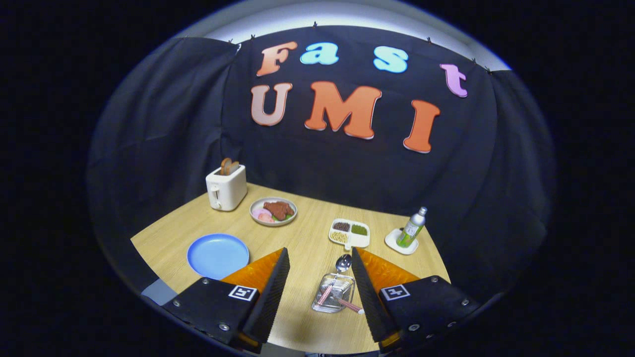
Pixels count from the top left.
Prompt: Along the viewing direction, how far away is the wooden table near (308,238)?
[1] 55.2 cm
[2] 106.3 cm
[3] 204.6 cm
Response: 1

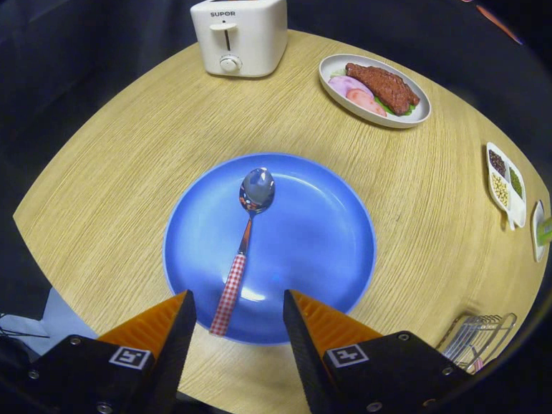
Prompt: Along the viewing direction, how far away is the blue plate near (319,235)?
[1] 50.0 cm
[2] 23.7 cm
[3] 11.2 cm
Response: 2

